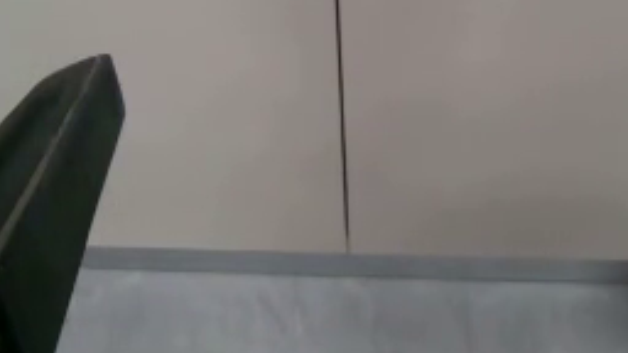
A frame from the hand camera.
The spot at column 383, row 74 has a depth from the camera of 60.3 centimeters.
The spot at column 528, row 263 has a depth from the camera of 83.3 centimeters.
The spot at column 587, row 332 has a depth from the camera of 80.8 centimeters.
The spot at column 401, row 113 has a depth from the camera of 63.2 centimeters.
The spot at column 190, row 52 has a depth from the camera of 60.1 centimeters.
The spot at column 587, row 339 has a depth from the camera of 80.4 centimeters.
